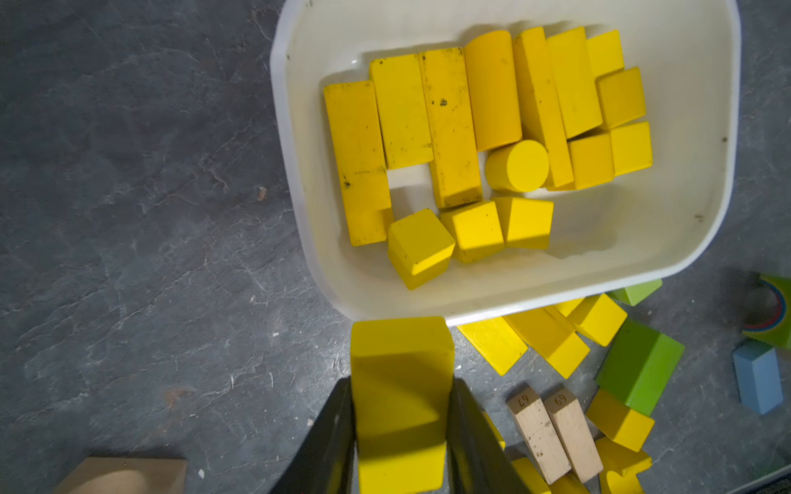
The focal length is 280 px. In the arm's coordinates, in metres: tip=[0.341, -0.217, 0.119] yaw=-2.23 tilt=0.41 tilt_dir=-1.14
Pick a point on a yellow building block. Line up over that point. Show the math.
Yellow building block: at (396, 79)
Where the gripper would land: (399, 396)
Gap right in the image ≈ 0.016 m
Gap up in the image ≈ 0.133 m
Image right, in the arm's axes = (cos(yaw), sin(yaw)) = (cos(-2.23), sin(-2.23)) = (-0.612, -0.790)
Image up, in the arm's axes = (-sin(yaw), cos(yaw)) = (0.790, -0.612)
Move = gap right × image right + gap up × image up = 0.016 × (-0.612, -0.790) + 0.133 × (0.790, -0.612) = (0.095, -0.094) m
Target = tip + move = (0.341, -0.217) + (0.095, -0.094) = (0.436, -0.311) m
Length of the move = √(0.095² + (-0.094)²) = 0.134 m
Lined up to begin with (within 0.02 m)? 0.134 ≥ 0.02, so no
